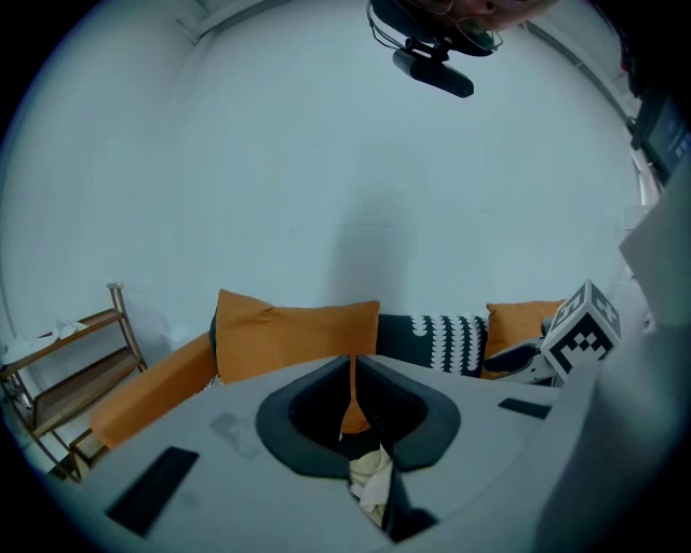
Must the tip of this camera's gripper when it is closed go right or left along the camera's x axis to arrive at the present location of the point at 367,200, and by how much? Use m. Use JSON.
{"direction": "right", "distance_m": 0.057}

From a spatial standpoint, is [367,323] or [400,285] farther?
[400,285]

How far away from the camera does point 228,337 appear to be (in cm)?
40.0

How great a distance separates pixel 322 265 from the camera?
1.764 feet

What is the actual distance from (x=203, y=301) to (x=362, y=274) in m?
0.682

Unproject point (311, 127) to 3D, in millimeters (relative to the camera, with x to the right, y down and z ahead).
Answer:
(-135, -551, 475)

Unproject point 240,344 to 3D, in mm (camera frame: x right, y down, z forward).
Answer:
(-308, 196, 399)

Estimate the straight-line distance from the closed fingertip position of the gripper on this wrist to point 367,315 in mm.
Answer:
276

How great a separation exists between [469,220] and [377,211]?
0.329 meters

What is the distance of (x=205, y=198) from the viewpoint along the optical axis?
0.535 metres

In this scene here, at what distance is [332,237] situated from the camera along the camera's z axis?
1.725ft

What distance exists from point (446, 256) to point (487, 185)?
33.8cm

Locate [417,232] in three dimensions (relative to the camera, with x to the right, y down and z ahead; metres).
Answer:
(0.224, -0.140, 0.495)

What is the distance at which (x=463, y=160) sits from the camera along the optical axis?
0.448 metres

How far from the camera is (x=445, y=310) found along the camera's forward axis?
0.510 metres

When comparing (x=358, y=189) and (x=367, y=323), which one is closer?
(x=367, y=323)

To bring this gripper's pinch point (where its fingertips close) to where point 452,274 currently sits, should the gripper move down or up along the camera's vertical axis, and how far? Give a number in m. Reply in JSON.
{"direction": "up", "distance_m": 0.057}

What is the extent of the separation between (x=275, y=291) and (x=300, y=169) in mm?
450

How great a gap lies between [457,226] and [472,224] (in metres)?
0.065

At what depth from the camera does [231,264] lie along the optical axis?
1.849 ft

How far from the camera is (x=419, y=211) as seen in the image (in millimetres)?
490

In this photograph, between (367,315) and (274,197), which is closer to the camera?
(367,315)

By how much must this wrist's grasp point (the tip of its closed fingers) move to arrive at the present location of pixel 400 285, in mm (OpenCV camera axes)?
(162, -22, 408)

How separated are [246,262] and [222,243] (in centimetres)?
13.7

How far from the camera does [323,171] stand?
50.6cm
